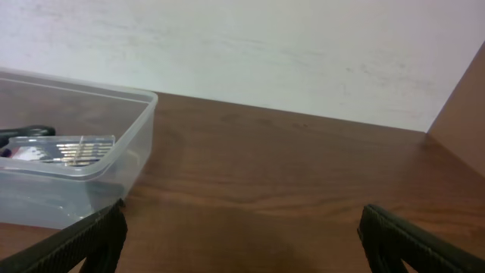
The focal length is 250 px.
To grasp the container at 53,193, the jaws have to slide left.
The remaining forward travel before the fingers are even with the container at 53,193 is 0.108m.
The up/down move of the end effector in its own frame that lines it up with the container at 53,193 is 0.070m down.
